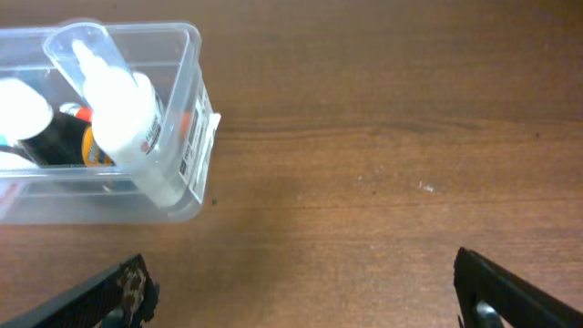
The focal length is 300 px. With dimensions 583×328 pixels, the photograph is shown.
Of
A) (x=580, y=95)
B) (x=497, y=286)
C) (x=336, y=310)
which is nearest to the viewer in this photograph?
(x=497, y=286)

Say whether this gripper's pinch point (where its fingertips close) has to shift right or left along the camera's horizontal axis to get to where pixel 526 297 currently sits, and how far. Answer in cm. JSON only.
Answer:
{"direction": "right", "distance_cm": 5.2}

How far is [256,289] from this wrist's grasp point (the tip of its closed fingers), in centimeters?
13.4

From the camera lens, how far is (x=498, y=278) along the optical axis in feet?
0.235

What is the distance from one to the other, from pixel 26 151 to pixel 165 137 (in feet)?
0.334

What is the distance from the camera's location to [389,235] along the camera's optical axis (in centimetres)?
22.9

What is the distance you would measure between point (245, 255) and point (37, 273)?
16.3cm

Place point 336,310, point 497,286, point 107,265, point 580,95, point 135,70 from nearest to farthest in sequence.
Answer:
point 497,286, point 336,310, point 107,265, point 135,70, point 580,95

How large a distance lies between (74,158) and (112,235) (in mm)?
73

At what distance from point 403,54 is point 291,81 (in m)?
0.134

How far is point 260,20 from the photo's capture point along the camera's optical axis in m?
0.390

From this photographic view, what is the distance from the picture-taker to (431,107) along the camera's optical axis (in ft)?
0.967

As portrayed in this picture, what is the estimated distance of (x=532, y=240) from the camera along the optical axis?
0.725 ft

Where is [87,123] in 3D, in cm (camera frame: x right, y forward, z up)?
(-15.1, 22.0, 3.0)

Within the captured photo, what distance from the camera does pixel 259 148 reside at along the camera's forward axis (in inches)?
11.00

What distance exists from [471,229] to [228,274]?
0.190 m

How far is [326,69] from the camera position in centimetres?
33.3

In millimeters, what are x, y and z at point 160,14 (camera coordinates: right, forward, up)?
(-180, 411, 209)

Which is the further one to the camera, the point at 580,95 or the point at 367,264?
the point at 580,95

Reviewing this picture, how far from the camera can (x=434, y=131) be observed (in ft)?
0.915

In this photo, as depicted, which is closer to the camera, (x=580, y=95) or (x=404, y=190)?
(x=404, y=190)

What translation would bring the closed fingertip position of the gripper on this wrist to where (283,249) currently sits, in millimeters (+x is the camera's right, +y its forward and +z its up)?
(-4, 133, -32)

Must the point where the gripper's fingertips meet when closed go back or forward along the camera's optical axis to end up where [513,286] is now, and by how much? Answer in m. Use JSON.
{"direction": "back", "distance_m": 0.027}

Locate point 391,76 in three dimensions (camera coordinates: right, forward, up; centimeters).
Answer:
(11.1, 32.1, 9.4)

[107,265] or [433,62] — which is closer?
[107,265]

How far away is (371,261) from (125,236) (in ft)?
0.645

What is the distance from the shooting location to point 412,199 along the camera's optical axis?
9.58 inches
